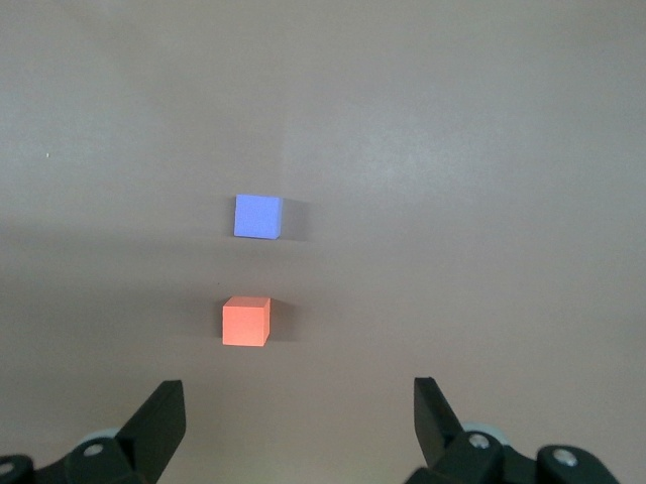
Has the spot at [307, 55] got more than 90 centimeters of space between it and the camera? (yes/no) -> No.
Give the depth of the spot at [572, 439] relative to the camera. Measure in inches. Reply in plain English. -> The spot at [572, 439] appears at a camera distance of 26.0 inches.
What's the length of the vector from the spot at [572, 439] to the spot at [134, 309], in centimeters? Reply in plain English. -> The vector from the spot at [572, 439] to the spot at [134, 309] has a length of 77.4 centimeters.
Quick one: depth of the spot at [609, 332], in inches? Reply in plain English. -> The depth of the spot at [609, 332] is 25.0 inches.
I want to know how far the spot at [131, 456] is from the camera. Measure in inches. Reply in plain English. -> The z-distance from the camera to the spot at [131, 456] is 4.5 inches.
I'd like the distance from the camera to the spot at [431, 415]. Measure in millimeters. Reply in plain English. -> The distance between the lens and the spot at [431, 415] is 125 millimeters.
